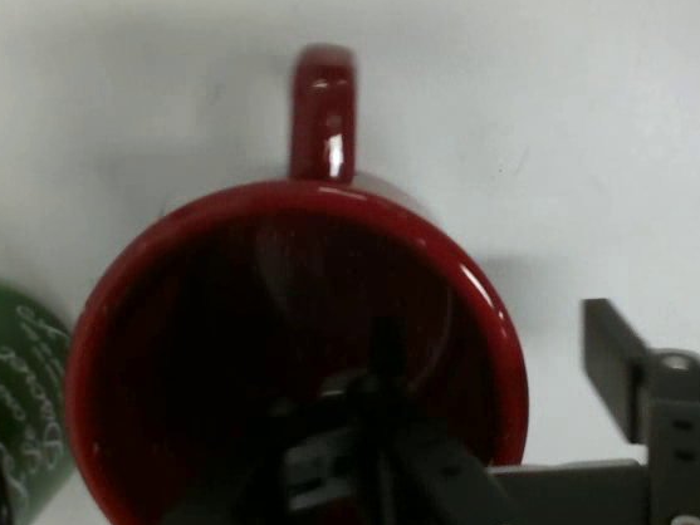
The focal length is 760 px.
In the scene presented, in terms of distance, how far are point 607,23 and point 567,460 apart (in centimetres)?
14.2

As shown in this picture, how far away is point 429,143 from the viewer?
0.234 meters

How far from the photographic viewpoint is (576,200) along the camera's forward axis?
23.7cm

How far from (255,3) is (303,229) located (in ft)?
0.225

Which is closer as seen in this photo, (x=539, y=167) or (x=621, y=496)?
(x=621, y=496)

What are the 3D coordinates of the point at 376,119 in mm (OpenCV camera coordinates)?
(8, -44, 232)

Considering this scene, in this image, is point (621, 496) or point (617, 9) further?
point (617, 9)

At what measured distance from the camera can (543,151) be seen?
0.234 meters

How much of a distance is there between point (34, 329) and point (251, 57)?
0.104 metres

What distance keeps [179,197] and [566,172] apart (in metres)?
0.121

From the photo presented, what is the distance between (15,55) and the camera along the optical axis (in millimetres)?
229

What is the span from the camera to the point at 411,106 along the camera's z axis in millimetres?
231

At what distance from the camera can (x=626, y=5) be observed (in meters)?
0.224

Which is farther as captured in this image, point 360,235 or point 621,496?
point 360,235

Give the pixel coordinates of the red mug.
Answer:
(293, 357)

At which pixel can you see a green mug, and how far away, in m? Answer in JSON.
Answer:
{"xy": [4, 396], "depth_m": 0.198}

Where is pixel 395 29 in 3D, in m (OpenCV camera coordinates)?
(0.013, -0.070, 0.226)

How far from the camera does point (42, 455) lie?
20.6 centimetres

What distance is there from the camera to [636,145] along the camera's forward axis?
23.3 cm
